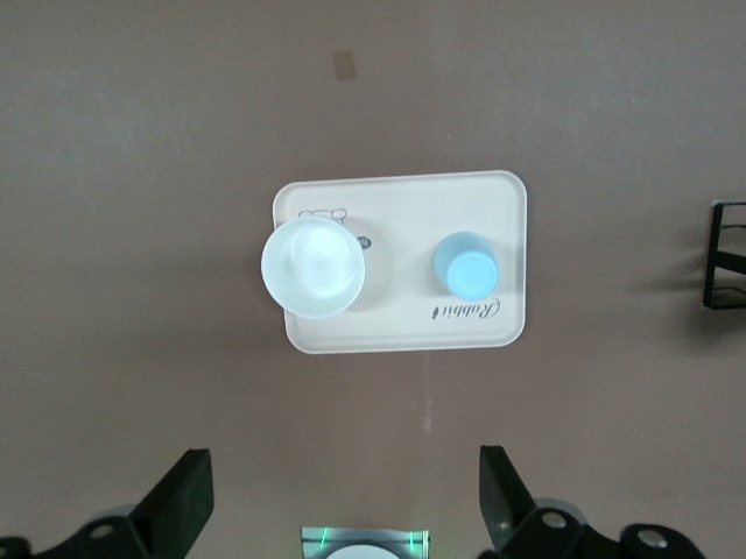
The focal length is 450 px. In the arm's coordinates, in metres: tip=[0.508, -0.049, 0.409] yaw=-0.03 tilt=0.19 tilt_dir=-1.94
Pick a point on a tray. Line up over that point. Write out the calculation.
Tray: at (400, 216)
Spot straight below the gripper: (388, 247)
Error right in the picture: about 0.015 m
Error up in the picture: about 0.039 m
Picture right, in the arm's axes = (cos(yaw), sin(yaw)) = (cos(-0.03), sin(-0.03)) = (1.000, -0.030)
Picture up, in the arm's axes = (-sin(yaw), cos(yaw)) = (0.030, 1.000)
Move = error right * picture right + error up * picture up = 0.015 * (1.000, -0.030) + 0.039 * (0.030, 1.000) = (0.016, 0.039) m
Target = tip + move = (0.508, -0.049) + (0.016, 0.039) = (0.524, -0.010) m
Distance to move = sqrt(0.016^2 + 0.039^2) = 0.042 m
Lined up before moving (within 0.02 m)? 0.042 >= 0.02, so no
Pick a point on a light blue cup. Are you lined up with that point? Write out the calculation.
Light blue cup: at (464, 264)
Spot straight below the gripper: (388, 247)
Error right in the picture: about 0.083 m
Error up in the picture: about -0.003 m
Picture right, in the arm's axes = (cos(yaw), sin(yaw)) = (cos(-0.03), sin(-0.03)) = (1.000, -0.030)
Picture up, in the arm's axes = (-sin(yaw), cos(yaw)) = (0.030, 1.000)
Move = error right * picture right + error up * picture up = 0.083 * (1.000, -0.030) + (-0.003) * (0.030, 1.000) = (0.083, -0.005) m
Target = tip + move = (0.508, -0.049) + (0.083, -0.005) = (0.591, -0.054) m
Distance to move = sqrt(0.083^2 + (-0.005)^2) = 0.083 m
Lined up (within 0.02 m)? 0.083 >= 0.02, so no
